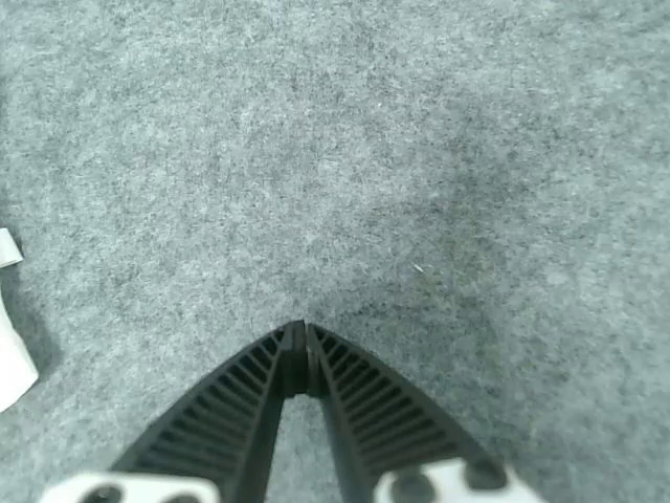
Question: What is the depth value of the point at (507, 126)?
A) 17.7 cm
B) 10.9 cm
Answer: A

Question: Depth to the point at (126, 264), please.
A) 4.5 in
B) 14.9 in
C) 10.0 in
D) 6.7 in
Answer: D

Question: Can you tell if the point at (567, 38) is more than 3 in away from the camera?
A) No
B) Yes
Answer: B

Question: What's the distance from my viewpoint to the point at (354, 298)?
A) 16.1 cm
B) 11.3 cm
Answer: A

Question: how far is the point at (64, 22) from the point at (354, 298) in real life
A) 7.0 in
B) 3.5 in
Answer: A

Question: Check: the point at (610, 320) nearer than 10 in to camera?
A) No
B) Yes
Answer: B

